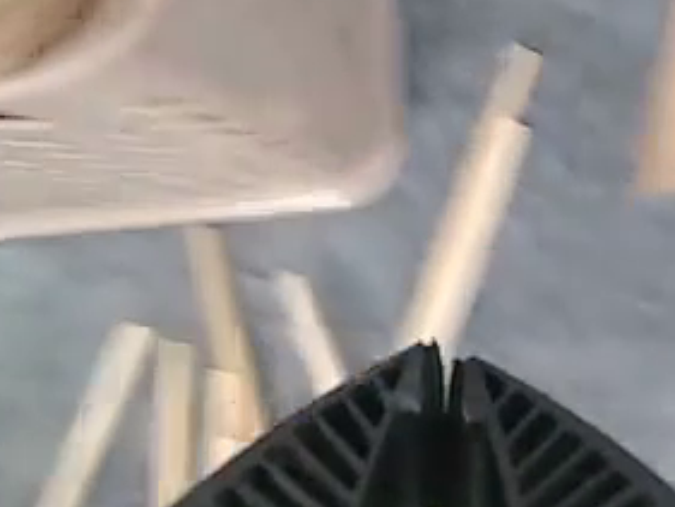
**Question:** What's the depth to the spot at x=217, y=217, in cm?
**Answer:** about 33.4 cm

**Question:** For the log: distance between the spot at x=217, y=217 and the spot at x=147, y=488, in cm?
**Answer:** about 8.1 cm

**Question:** how far between the spot at x=260, y=390 and the spot at x=222, y=73
Give it in cm.
**Answer:** about 14.0 cm

**Question:** How far off is the spot at x=260, y=390 from whoever took this picture, in cm?
**Answer:** about 32.5 cm

**Question:** Estimate the distance from the camera to the spot at x=222, y=73. Give it in cm.
**Answer:** about 20.5 cm

